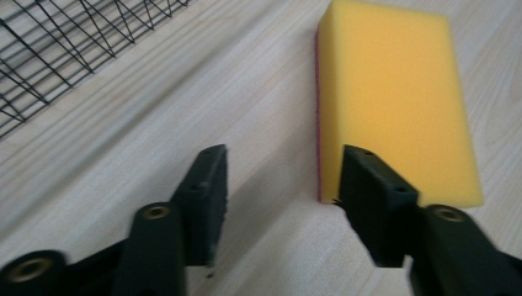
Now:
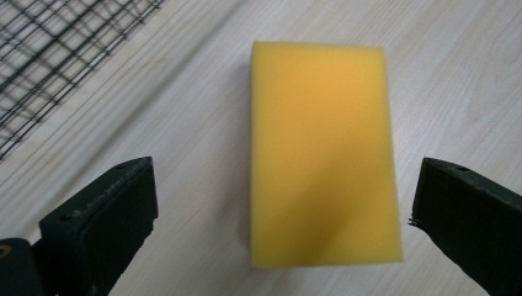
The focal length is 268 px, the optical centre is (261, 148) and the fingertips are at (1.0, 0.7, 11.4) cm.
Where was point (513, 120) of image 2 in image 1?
out of view
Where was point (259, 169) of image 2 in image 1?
[343, 115]
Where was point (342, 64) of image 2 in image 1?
[414, 25]
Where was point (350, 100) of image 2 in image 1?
[422, 56]
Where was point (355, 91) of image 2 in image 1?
[426, 49]
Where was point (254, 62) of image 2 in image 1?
[333, 16]
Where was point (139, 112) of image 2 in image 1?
[210, 60]
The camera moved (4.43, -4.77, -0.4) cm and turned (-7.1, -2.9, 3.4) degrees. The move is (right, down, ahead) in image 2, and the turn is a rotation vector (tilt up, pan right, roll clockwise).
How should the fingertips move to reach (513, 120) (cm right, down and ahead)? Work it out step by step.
Same point in image 1: out of view, so can't triangulate
Depth by eye ~ 17.5 cm
Right of the camera ~ 16.7 cm
Down from the camera ~ -1.8 cm
Offset = (right, down, depth) - fingertips = (16.7, -1.8, 17.5) - (1.0, 0.7, 11.4) = (15.7, -2.5, 6.1) cm
If I closed now, would that point be between the fingertips? no
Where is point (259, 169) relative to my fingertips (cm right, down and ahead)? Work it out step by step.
Same point in image 1: (343, 115)
Lens distortion: small
Corrected for the turn = (343, 115) rotated by (7.1, 2.9, -3.4) degrees = (357, 74)
Disparity in x = 357 - 259 = 98 px
Pixels from centre = 357 - 261 = 96 px
Depth = (focal length * move right - pixels from centre * move ahead) / disparity = (268 * 4.43 - 96 * (-0.4)) / 98 = (1187.24 - (-38.4)) / 98 = 1225.64 / 98 = 12.5 cm
Right of the camera = (x - centre x) * depth / focal length = (259 - 261) * 12.5 / 268 = -0.1 cm
Down from the camera = (y - centre y) * depth / focal length = (169 - 148) * 12.5 / 268 = 1.0 cm
Offset = (right, down, depth) - fingertips = (-0.1, 1.0, 12.5) - (1.0, 0.7, 11.4) = (-1.1, 0.3, 1.1) cm
If I closed now, would that point be between the fingertips? maybe
